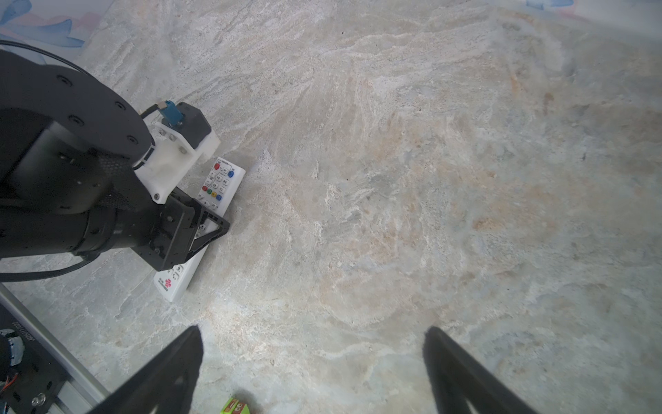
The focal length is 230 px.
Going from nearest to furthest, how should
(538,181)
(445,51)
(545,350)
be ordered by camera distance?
1. (545,350)
2. (538,181)
3. (445,51)

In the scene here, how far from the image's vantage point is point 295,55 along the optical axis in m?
0.37

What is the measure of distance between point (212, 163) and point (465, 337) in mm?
393

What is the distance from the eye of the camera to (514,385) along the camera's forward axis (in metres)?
0.25

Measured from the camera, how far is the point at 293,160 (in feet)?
1.09

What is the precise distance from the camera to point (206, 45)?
397 mm

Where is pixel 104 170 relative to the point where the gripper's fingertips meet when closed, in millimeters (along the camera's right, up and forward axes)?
(-116, 70, 36)

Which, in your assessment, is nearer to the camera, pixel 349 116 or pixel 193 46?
pixel 349 116

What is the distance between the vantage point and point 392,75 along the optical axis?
336 millimetres

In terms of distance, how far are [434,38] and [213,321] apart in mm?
484

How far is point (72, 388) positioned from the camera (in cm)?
31.9

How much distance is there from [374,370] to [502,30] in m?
0.46

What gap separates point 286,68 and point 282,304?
328 millimetres

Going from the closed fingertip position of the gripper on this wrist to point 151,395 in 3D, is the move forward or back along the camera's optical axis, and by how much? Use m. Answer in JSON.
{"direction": "back", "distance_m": 0.033}

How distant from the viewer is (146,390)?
6.1 cm

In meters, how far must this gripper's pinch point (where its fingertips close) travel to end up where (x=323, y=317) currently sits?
0.21

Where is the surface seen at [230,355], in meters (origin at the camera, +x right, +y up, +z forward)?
(-0.105, -0.177, 0.296)

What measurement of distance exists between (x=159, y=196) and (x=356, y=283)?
9.20 inches

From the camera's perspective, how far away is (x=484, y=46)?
323 millimetres

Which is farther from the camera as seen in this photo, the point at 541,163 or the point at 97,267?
the point at 97,267

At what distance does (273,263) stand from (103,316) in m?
0.26

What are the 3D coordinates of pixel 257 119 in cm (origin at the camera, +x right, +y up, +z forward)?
(-8.7, 12.5, 35.5)

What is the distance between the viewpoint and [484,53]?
1.056ft

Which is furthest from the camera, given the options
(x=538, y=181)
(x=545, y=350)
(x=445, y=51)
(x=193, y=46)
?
(x=193, y=46)

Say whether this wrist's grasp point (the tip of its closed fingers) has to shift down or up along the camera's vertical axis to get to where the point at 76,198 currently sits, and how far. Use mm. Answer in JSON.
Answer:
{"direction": "up", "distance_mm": 55}

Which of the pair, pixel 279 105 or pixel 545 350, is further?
pixel 279 105

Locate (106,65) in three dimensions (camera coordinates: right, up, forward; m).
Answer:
(-0.378, 0.244, 0.424)
